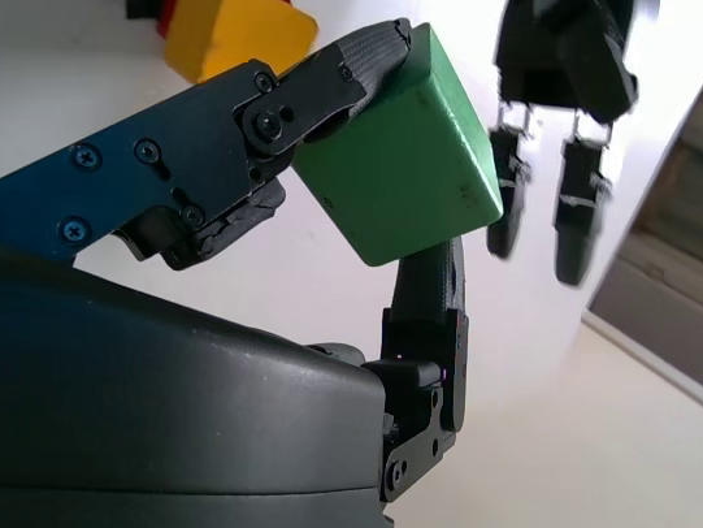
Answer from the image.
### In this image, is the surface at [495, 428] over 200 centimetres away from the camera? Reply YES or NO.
NO

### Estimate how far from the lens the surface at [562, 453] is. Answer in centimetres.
85.2 centimetres

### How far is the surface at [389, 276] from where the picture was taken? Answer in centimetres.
51.8 centimetres

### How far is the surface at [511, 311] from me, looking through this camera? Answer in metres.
0.709 metres

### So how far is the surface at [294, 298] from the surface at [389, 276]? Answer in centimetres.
10.9 centimetres

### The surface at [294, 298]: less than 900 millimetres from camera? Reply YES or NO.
YES

